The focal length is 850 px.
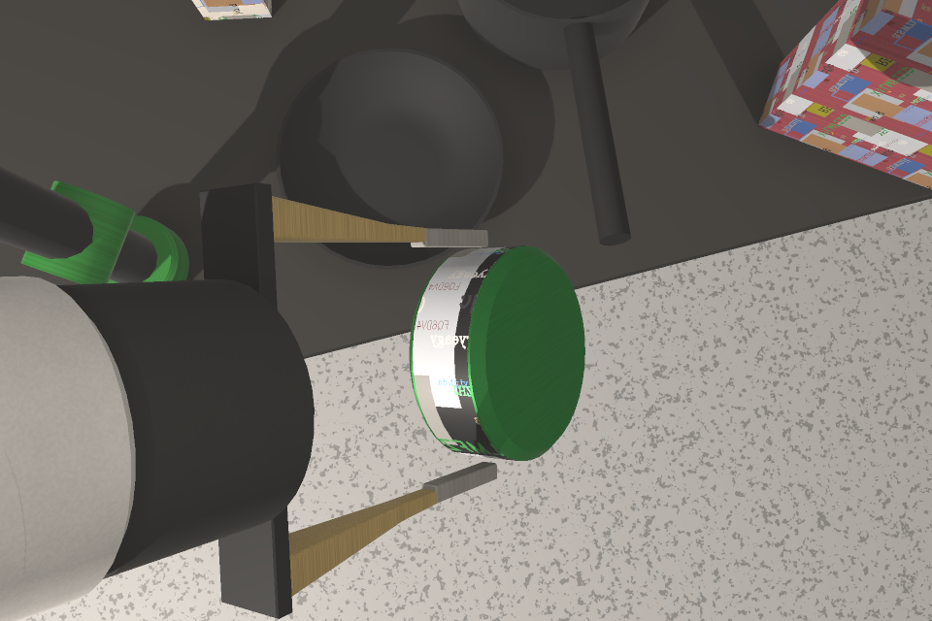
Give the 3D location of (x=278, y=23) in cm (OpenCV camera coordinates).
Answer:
(-15.8, -24.2, 71.4)

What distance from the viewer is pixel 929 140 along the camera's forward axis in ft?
2.040

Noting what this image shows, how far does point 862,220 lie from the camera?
1.451 m

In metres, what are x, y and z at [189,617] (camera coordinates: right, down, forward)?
(-0.449, 0.500, 1.379)

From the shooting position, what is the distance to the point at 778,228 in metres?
0.696

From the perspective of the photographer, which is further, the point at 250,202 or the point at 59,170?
the point at 59,170

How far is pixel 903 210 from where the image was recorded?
1454 millimetres

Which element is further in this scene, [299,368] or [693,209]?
[693,209]

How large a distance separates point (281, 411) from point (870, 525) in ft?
4.688

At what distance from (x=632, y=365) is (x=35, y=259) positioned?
1.050 m

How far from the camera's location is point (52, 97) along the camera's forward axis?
707mm

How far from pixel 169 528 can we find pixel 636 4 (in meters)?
0.553

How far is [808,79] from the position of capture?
0.602 m

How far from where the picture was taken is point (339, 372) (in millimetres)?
1422

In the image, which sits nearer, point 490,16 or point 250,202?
point 250,202

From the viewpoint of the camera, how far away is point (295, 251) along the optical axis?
2.274 ft

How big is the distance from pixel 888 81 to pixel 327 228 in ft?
1.542

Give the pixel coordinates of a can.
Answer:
(498, 352)
